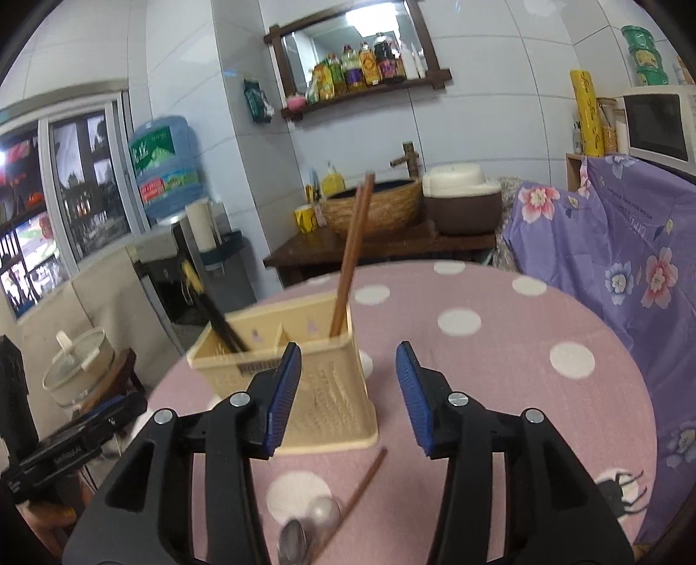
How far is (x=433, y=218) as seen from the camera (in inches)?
28.98

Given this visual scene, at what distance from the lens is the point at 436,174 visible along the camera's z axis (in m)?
0.650

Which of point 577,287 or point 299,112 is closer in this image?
point 577,287

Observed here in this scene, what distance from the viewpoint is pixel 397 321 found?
0.440 m

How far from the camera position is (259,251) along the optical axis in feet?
3.363

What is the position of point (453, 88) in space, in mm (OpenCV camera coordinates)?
(441, -807, 840)

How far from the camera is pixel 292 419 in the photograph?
0.222 meters

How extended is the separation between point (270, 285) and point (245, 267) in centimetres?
13.8

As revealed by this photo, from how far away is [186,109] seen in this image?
79.3cm

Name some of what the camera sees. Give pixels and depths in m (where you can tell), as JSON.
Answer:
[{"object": "holder", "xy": [305, 373]}, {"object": "woven basin", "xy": [374, 207]}, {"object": "purple floral cloth", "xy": [617, 260]}, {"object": "chopstick", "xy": [353, 499], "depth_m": 0.190}]

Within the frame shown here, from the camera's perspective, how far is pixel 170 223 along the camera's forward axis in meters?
0.765

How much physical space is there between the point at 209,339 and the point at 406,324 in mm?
302

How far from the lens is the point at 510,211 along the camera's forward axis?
2.269ft

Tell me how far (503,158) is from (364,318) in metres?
0.980

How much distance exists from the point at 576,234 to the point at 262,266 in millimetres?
1114

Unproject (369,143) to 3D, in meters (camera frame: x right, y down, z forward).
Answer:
(0.091, -0.608, 1.075)

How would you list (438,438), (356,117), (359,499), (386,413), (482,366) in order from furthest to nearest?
1. (356,117)
2. (482,366)
3. (386,413)
4. (359,499)
5. (438,438)

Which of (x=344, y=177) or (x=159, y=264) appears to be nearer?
(x=159, y=264)
